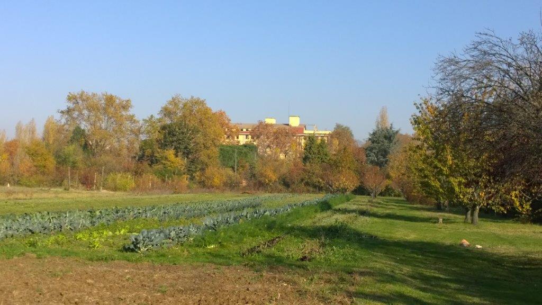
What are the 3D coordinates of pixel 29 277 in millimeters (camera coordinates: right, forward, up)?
(-4637, 10406, -2392)

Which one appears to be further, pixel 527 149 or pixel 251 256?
pixel 251 256

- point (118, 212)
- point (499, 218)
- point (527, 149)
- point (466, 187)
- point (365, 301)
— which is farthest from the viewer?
point (499, 218)

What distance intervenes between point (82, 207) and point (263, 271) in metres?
29.1

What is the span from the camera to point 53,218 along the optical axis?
21734mm

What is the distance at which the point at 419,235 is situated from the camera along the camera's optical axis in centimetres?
2555

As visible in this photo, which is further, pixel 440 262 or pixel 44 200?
pixel 44 200

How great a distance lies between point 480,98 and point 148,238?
9.76 m

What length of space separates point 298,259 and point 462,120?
5.73m

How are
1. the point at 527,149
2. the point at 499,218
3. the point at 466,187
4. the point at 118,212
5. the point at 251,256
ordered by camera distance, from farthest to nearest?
the point at 499,218, the point at 466,187, the point at 118,212, the point at 251,256, the point at 527,149

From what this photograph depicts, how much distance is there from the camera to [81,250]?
612 inches

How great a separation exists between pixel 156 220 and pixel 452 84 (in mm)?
17075

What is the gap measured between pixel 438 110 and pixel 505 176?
2517mm

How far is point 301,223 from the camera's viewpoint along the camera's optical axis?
96.4 ft

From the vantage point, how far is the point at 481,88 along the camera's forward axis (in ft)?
44.6

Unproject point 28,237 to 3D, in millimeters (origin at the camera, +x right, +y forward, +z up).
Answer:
(-8251, 18438, -2888)

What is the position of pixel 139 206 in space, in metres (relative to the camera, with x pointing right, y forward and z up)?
(-9.31, 38.53, -3.85)

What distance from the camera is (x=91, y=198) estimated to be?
2045 inches

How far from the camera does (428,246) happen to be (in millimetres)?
20672

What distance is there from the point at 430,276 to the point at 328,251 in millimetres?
3513

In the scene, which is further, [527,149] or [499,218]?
[499,218]

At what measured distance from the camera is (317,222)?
3036 centimetres

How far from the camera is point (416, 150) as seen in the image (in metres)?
37.6
